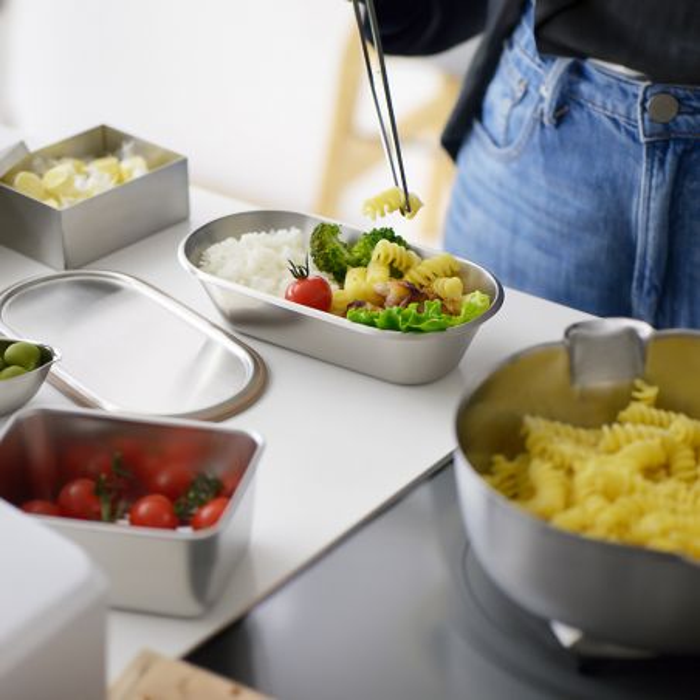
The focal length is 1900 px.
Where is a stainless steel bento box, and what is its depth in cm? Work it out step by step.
Position in the image: (327, 325)
Opposite edges: (178, 254), (463, 353)
Size in pixels = √((463 - 178)² + (353 - 254)²) = 302 px
Real size ≈ 18.7 cm
Distance = focal length × real size / size in pixels = 1900 × 18.7 / 302 = 117.6 cm
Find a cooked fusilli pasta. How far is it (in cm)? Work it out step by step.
Position in the image: (391, 203)
Opposite edges: (363, 206), (422, 202)
Size in pixels = √((422 - 363)² + (206 - 202)²) = 59 px
Real size ≈ 3.7 cm
Distance = focal length × real size / size in pixels = 1900 × 3.7 / 59 = 119.2 cm
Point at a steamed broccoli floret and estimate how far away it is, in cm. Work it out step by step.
Position in the image: (330, 251)
Opposite edges: (319, 223), (341, 284)
Size in pixels = √((341 - 319)² + (284 - 223)²) = 65 px
Real size ≈ 4.1 cm
Distance = focal length × real size / size in pixels = 1900 × 4.1 / 65 = 119.8 cm
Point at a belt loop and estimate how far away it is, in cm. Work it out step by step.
Position in the image: (553, 90)
Opposite edges: (547, 124), (559, 59)
Size in pixels = √((559 - 547)² + (124 - 59)²) = 66 px
Real size ≈ 4.8 cm
Distance = focal length × real size / size in pixels = 1900 × 4.8 / 66 = 138.2 cm
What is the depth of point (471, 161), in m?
1.488
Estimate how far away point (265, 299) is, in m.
1.185
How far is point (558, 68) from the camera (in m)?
1.370
